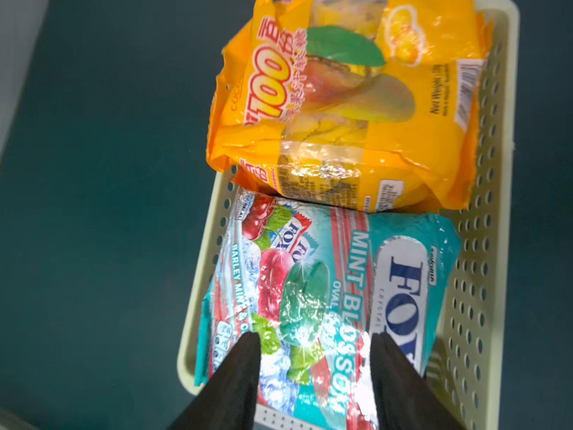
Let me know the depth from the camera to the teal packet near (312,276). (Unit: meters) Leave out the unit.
0.148

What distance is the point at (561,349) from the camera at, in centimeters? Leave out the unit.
17.7

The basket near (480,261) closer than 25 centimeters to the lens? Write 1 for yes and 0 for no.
1

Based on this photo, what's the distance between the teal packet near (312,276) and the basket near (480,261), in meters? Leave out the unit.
0.120

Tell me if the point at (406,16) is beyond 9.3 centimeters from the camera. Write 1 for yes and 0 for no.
1

